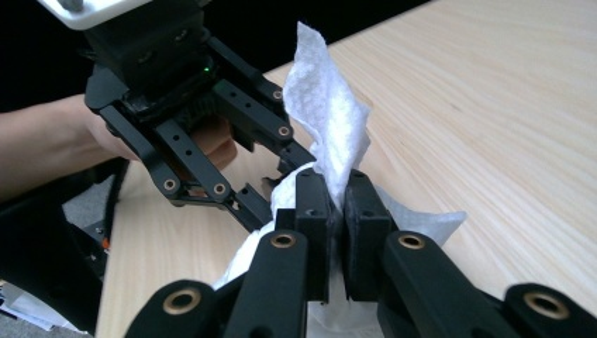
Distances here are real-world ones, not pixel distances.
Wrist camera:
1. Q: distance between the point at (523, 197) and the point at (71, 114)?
336 mm
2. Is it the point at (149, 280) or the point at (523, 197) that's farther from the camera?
the point at (149, 280)
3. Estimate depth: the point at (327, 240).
76 mm
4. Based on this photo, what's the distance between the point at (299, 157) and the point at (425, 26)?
361 mm
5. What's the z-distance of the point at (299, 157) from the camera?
151 mm
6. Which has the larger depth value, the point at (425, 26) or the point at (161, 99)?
the point at (425, 26)
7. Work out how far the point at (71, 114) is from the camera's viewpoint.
238 mm
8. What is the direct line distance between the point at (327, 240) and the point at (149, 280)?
218 mm
